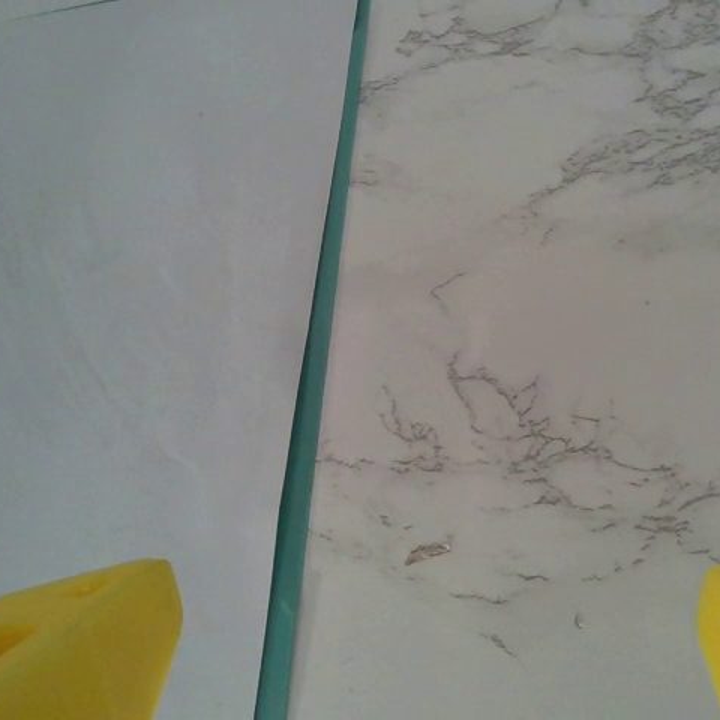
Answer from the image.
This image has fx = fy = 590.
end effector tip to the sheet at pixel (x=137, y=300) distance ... 7.6 inches.
